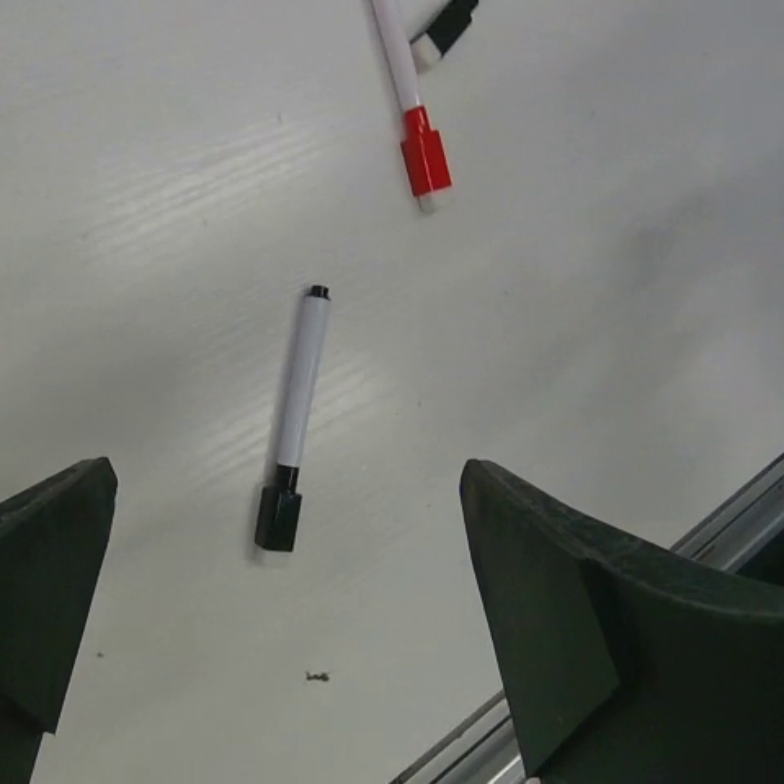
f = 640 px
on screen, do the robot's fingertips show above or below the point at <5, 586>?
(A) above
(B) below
A
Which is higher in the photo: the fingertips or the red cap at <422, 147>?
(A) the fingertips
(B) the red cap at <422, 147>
B
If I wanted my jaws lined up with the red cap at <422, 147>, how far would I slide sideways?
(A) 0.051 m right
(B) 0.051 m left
A
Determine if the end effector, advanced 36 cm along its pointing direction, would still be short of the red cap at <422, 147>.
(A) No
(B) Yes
A
